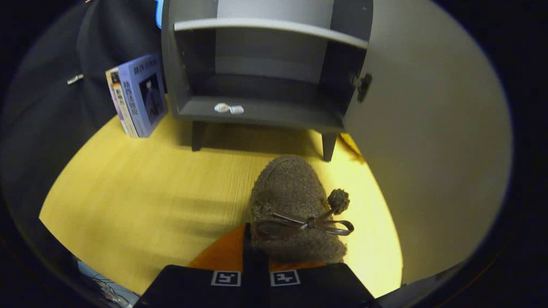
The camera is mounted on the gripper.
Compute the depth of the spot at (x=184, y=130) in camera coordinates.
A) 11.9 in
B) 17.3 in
B
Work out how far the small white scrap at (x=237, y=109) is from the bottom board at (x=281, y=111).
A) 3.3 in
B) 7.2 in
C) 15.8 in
A
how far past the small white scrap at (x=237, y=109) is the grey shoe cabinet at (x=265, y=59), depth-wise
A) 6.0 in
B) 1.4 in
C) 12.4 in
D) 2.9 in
A
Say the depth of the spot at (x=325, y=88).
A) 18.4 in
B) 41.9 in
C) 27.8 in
A
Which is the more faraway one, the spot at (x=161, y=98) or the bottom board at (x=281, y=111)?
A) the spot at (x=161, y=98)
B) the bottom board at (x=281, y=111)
A
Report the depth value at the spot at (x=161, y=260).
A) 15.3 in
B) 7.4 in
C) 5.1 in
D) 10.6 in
B
